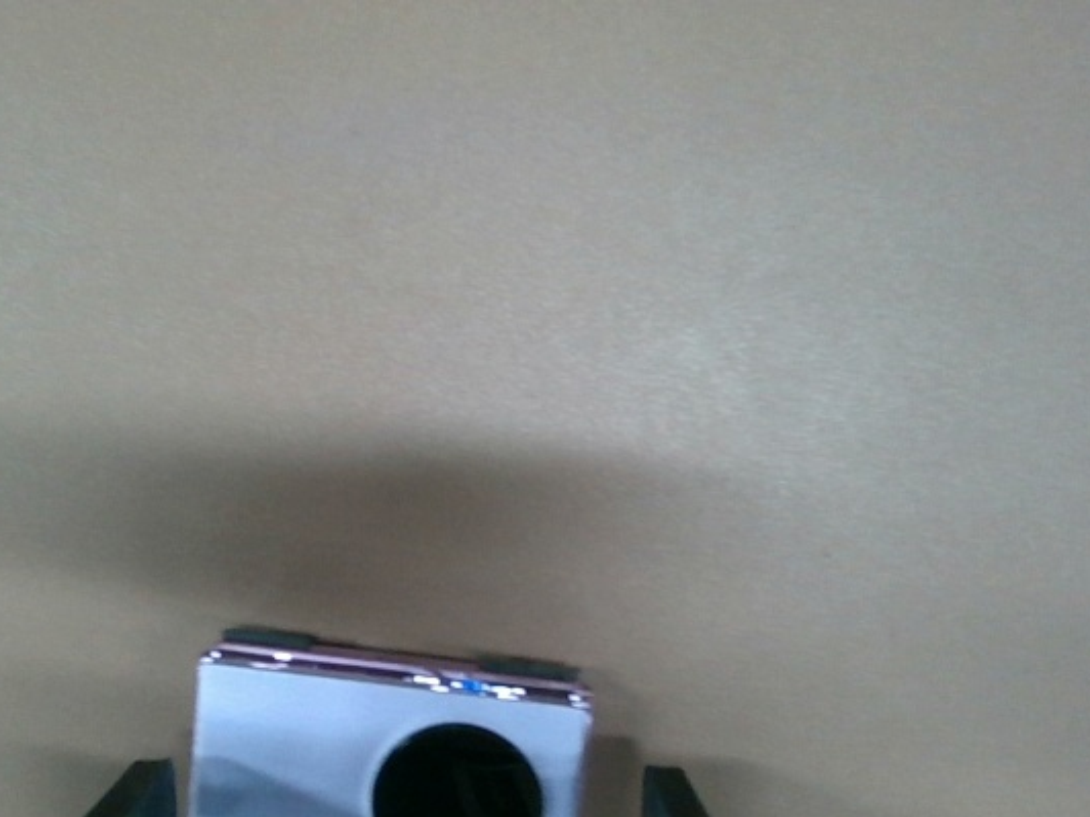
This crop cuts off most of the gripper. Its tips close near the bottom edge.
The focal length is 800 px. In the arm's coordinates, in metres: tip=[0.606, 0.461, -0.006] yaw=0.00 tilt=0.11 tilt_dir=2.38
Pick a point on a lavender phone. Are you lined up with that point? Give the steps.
Lavender phone: pixel (388, 813)
Going straight down, the gripper lands at: (416, 783)
Offset right in the picture ≈ -0.003 m
Offset up in the picture ≈ 0.001 m
Picture right, in the arm's axes = (cos(yaw), sin(yaw)) = (cos(0.00), sin(0.00)) = (1.000, 0.000)
Picture up, in the arm's axes = (-sin(yaw), cos(yaw)) = (0.000, 1.000)
Move = offset right × picture right + offset up × picture up = -0.003 × (1.000, 0.000) + 0.001 × (0.000, 1.000) = (-0.003, 0.001) m
Target = tip + move = (0.606, 0.461) + (-0.003, 0.001) = (0.603, 0.462) m
Distance to move = √((-0.003)² + 0.001²) = 0.003 m
Lined up (within 0.02 m)? 0.003 < 0.02, so yes
